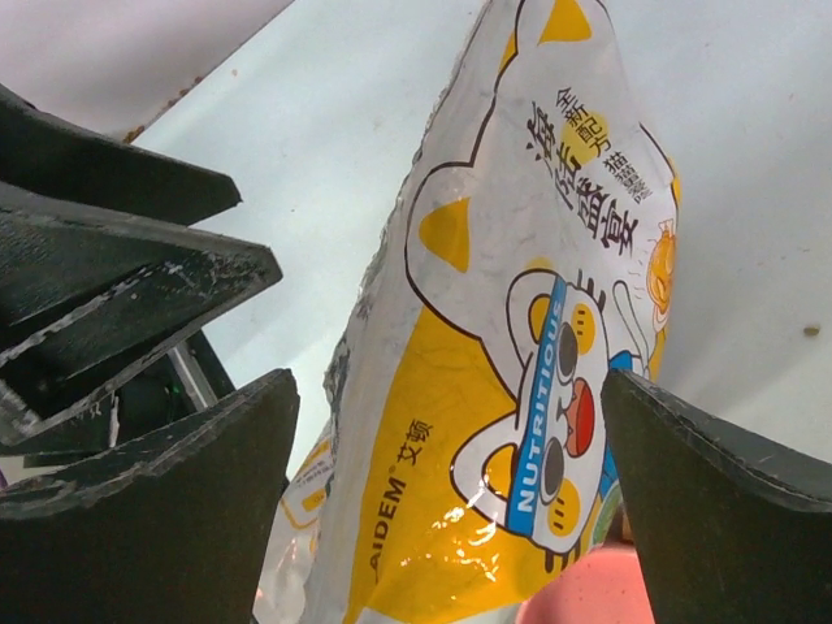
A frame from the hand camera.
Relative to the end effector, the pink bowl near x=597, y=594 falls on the right.
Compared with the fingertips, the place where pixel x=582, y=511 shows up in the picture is lower.
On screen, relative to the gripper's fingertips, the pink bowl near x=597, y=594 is lower.
